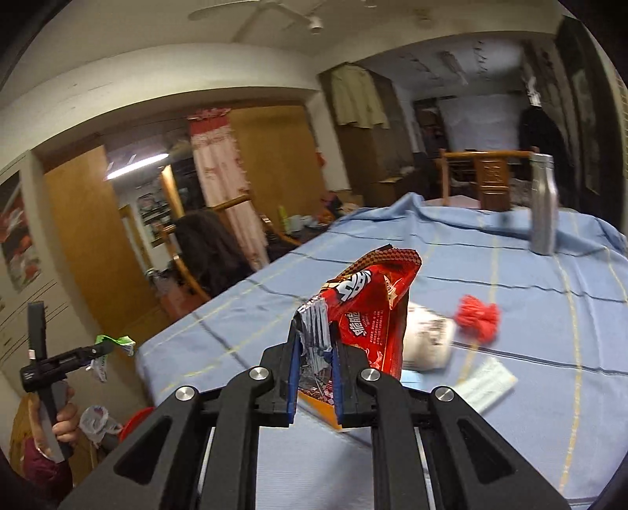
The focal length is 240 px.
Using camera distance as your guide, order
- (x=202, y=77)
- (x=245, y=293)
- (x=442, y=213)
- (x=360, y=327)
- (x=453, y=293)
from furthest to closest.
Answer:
(x=202, y=77) → (x=442, y=213) → (x=245, y=293) → (x=453, y=293) → (x=360, y=327)

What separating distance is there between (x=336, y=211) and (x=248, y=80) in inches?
54.83

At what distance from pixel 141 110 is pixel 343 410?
1982 millimetres

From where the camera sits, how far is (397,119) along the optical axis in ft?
8.472

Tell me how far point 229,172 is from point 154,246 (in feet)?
10.056

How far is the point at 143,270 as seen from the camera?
1.430 m

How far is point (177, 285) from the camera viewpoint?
142.58 inches

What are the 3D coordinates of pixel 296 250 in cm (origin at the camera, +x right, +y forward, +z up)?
(-5.5, 71.6, 5.2)

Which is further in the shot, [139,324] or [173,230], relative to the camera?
[139,324]

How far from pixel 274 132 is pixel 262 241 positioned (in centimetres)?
112.4

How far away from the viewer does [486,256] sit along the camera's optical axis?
0.411 m

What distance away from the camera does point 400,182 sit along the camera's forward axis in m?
2.309

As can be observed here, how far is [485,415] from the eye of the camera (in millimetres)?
157

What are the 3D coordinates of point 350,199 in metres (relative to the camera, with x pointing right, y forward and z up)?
(0.338, 2.281, 0.667)

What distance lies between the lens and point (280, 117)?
2.156m

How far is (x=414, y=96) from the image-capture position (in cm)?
391.4

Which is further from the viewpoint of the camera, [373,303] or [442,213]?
[442,213]

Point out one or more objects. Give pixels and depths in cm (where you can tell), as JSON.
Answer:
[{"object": "flat white packet", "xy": [488, 383], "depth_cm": 17.1}, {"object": "steel bottle", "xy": [543, 204]}, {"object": "red wrapper", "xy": [369, 309], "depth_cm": 13.2}, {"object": "red tuft", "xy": [477, 315], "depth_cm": 24.1}, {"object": "white cup", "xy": [427, 341], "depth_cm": 22.5}]
